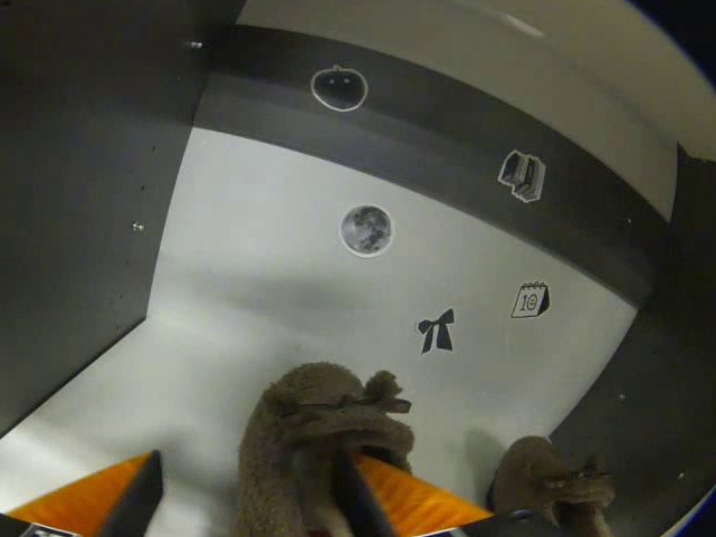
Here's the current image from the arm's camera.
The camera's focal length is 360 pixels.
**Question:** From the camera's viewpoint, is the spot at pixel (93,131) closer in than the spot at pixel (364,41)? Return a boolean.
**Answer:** true

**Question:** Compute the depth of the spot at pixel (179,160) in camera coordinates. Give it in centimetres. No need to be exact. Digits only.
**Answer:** 25

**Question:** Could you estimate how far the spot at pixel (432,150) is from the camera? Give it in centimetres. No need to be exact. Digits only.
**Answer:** 27

